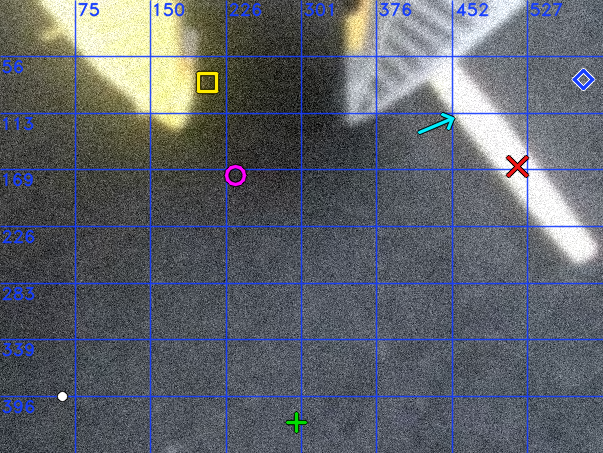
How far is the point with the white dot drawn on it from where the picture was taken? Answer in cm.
9.6 cm

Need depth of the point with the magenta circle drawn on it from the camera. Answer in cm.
11.0 cm

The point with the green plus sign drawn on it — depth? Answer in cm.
9.4 cm

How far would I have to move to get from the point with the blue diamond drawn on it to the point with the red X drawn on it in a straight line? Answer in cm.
2.2 cm

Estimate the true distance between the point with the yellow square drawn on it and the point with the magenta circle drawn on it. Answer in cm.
2.0 cm

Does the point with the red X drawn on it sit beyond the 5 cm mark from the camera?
yep

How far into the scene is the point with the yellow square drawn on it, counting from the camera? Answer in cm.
11.8 cm

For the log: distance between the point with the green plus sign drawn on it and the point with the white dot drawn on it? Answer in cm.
3.4 cm

